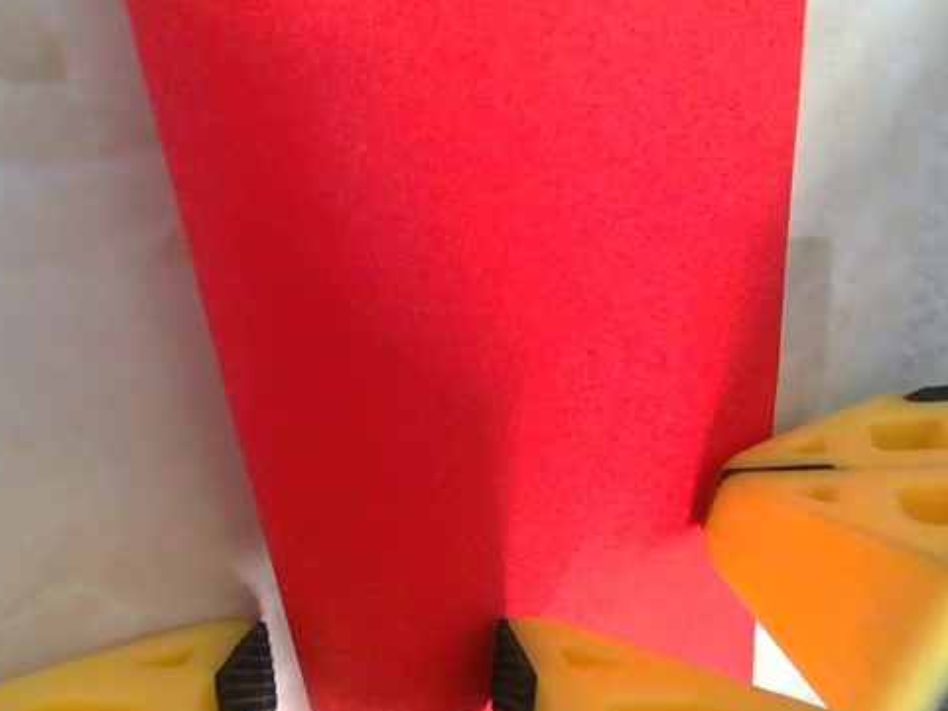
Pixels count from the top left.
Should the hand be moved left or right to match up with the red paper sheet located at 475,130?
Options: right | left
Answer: right
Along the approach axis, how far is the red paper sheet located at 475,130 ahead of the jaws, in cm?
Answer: 1.7 cm
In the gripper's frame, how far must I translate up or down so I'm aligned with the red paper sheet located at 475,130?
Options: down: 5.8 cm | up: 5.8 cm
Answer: up: 5.8 cm
